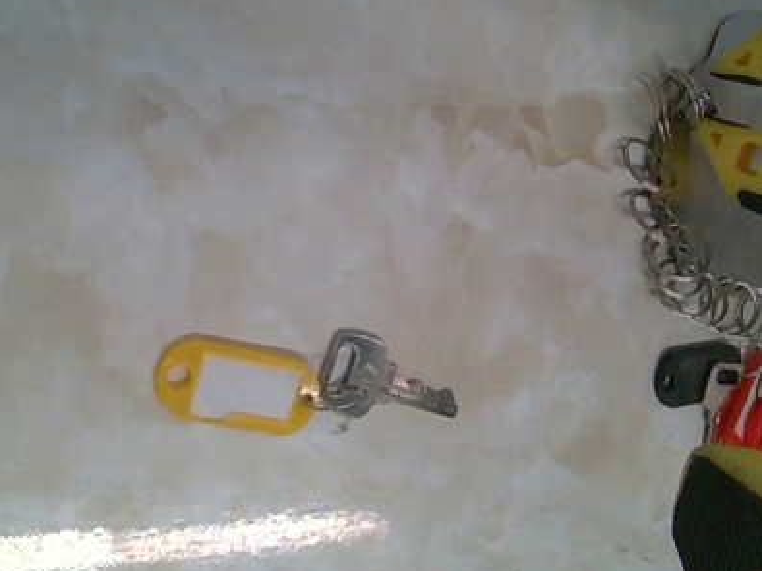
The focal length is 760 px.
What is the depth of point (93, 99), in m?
0.194
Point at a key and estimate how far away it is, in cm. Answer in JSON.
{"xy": [360, 378], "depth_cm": 23.0}
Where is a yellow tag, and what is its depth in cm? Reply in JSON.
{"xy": [215, 380], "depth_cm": 20.9}
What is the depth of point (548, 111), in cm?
25.9
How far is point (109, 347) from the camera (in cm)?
19.8
